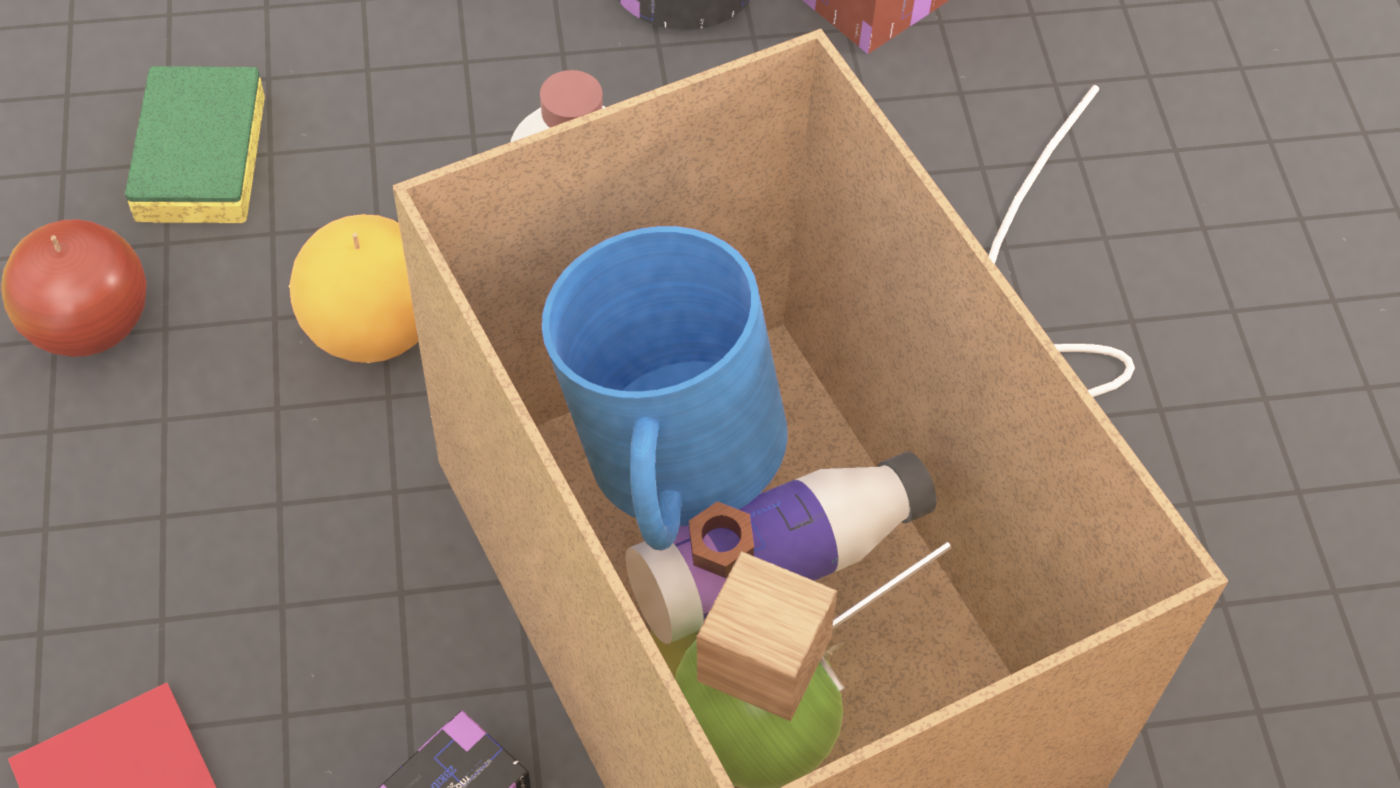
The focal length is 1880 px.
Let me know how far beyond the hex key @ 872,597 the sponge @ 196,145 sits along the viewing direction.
about 0.244 meters
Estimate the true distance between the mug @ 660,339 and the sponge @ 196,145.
about 0.333 meters
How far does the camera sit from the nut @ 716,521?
about 0.792 meters
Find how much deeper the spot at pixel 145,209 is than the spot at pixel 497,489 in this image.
about 0.198 meters
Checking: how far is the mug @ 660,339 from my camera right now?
about 0.842 meters
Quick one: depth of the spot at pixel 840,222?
about 0.870 meters
